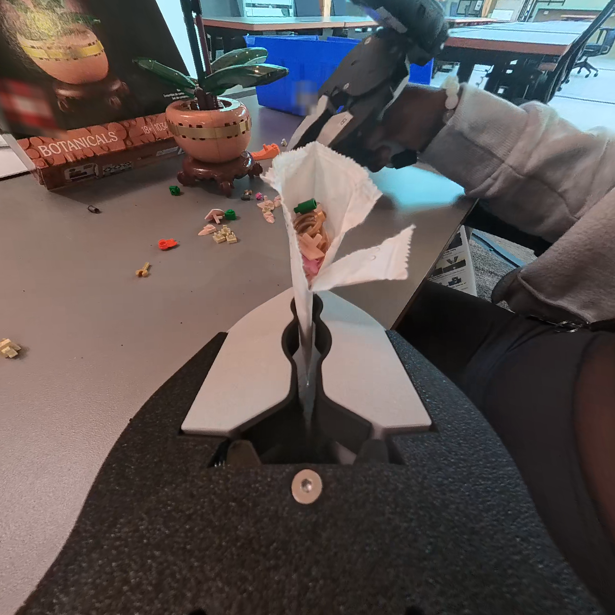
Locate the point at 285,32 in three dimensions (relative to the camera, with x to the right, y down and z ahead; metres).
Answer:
(-0.172, -2.181, 2.049)

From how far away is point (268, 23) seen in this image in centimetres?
181.8

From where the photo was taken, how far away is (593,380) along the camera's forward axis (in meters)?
0.180

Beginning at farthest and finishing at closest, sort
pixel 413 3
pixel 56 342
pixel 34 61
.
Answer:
pixel 34 61, pixel 413 3, pixel 56 342

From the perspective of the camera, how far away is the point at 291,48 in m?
0.431

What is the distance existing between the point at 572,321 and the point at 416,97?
27.1 centimetres

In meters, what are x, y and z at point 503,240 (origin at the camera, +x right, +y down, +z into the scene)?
(1.066, -0.363, 1.404)

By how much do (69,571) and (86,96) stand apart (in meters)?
0.367

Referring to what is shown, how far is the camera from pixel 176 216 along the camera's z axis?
255 millimetres

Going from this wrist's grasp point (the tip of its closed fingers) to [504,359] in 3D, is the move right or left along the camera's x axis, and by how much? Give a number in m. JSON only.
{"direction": "right", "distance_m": 0.196}

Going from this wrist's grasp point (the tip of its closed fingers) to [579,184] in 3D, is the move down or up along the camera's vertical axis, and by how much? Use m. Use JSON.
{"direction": "up", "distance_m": 0.106}

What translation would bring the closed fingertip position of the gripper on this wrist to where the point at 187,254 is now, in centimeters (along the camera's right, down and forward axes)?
(-10.0, -3.6, 7.2)

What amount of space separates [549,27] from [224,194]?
2.721 m

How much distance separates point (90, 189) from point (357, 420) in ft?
1.218

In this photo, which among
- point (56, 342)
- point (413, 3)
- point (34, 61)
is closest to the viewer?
point (56, 342)

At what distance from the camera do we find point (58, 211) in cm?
25.4

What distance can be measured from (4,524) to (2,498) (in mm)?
11

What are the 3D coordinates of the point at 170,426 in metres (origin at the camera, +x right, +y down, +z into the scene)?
(-0.034, 0.030, 0.065)

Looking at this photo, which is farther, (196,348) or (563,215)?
(563,215)

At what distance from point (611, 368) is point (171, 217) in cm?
37.2

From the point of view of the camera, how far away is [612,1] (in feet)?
3.850

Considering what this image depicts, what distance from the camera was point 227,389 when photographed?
0.242 ft

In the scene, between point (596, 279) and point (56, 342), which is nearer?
point (56, 342)

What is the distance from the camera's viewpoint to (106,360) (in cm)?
14.9

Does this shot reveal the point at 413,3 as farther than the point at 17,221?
No

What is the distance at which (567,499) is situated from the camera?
15.7 centimetres

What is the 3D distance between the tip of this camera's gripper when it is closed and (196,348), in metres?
0.076
